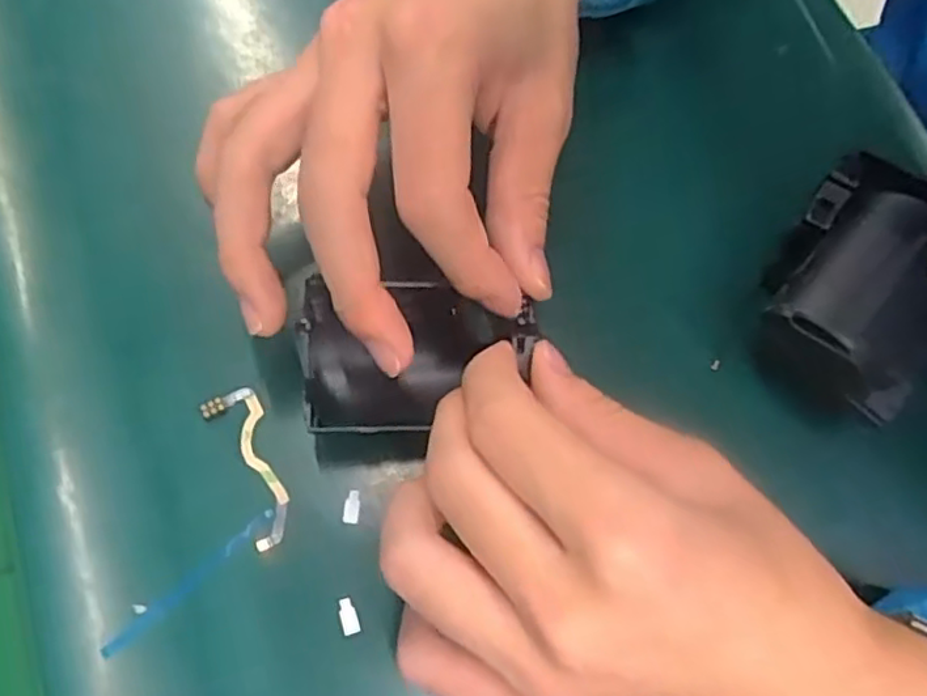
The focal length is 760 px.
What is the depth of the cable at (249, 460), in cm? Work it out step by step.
Endpoints: (221, 395), (280, 543)
Actual size: about 5.2 cm
Size in pixels = sqrt((280 - 221)^2 + (543 - 395)^2) = 159 px
Depth = focal length * actual size / size in pixels = 760 * 5.2 / 159 = 24.9 cm
